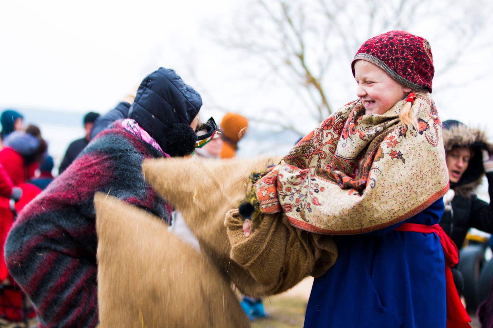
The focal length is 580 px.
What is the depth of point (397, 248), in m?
1.64
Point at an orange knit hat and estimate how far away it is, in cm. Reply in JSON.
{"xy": [232, 133], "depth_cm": 335.3}
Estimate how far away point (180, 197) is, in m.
1.66
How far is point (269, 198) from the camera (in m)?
1.59
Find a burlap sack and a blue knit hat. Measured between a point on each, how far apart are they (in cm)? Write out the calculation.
Burlap sack: at (207, 222), depth ≈ 165.9 cm
Blue knit hat: at (22, 143), depth ≈ 340.5 cm
Gap across the image ≈ 123.2 cm
Depth gap = 340.5 − 165.9 = 174.6 cm
Total distance = √(gap across the image² + depth gap²) = √(123.2² + 174.6²) = 213.7 cm
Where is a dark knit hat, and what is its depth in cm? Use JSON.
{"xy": [400, 58], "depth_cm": 162.1}
